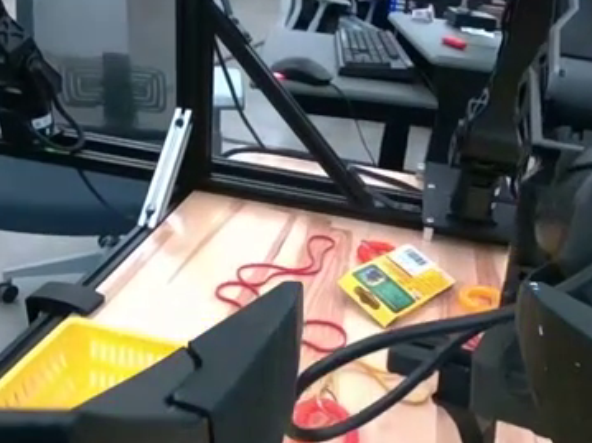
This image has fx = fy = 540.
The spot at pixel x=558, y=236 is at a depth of 223 mm.
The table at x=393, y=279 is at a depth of 544 mm.
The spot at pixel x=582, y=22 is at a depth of 291 mm.
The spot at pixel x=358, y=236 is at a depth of 648 mm.
